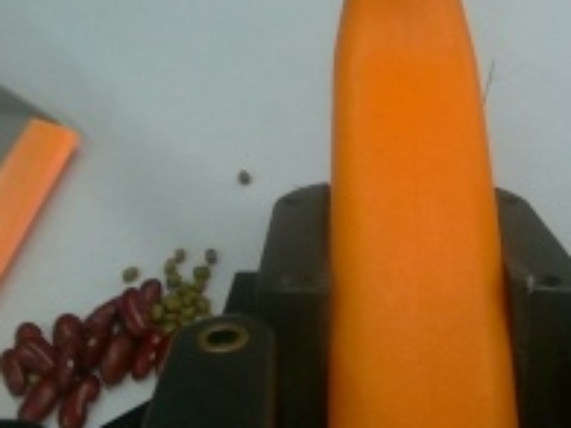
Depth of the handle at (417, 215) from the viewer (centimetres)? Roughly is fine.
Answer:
9
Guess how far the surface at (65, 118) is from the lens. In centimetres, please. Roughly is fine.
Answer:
25
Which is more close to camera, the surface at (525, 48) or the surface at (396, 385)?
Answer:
surface at (396, 385)
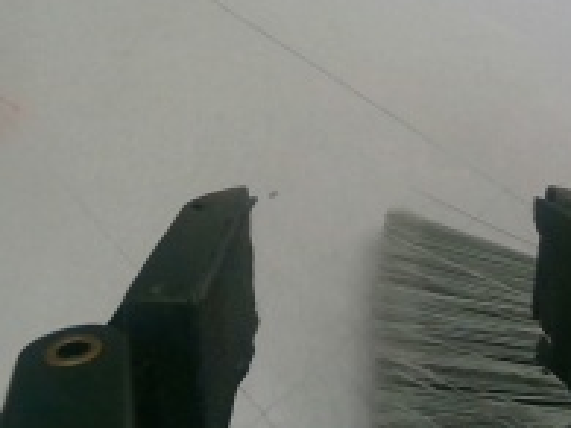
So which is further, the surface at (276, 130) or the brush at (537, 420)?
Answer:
surface at (276, 130)
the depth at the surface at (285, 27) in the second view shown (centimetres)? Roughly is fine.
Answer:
24
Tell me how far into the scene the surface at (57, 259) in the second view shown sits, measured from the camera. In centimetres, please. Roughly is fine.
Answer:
20
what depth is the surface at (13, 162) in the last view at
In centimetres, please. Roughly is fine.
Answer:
22
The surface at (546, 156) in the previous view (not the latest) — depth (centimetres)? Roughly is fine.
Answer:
22
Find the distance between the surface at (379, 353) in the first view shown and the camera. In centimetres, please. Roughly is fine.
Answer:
8
